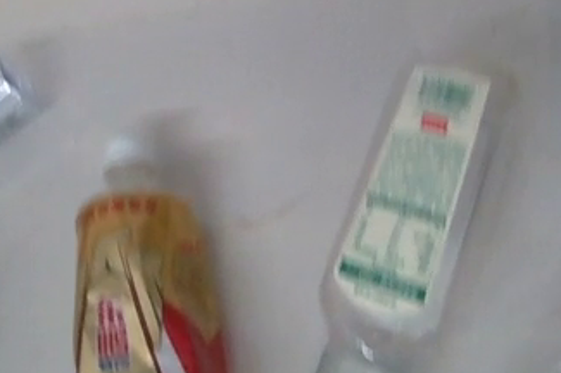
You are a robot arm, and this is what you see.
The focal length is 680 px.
(1) If only the left half of the picture were blacked out, would the green-white bottle at <406, 209> be mostly blacked out too?
Solution: no
(2) Which half of a non-mirrored copy of this photo contains the orange-red bottle at <144, 339>, right or left?
Solution: left
(3) Discarding the one that sits lower in the picture, which of the green-white bottle at <406, 209> or the orange-red bottle at <144, 339> is kept?
Solution: the green-white bottle
(4) Which is nearer to bumping into the top border of the picture: the orange-red bottle at <144, 339> or the green-white bottle at <406, 209>?
Solution: the green-white bottle
(5) Would pushing the green-white bottle at <406, 209> toward the orange-red bottle at <144, 339> send it rightward in this image?
Solution: no
